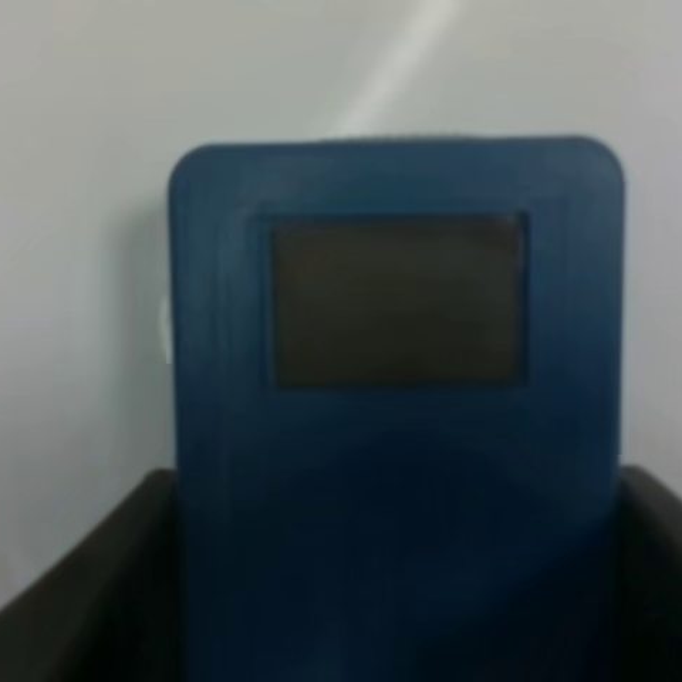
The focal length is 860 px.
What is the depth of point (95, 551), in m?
0.089
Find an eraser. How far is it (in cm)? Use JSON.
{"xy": [398, 299], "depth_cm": 9.4}
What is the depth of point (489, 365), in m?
0.095
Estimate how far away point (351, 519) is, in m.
0.097
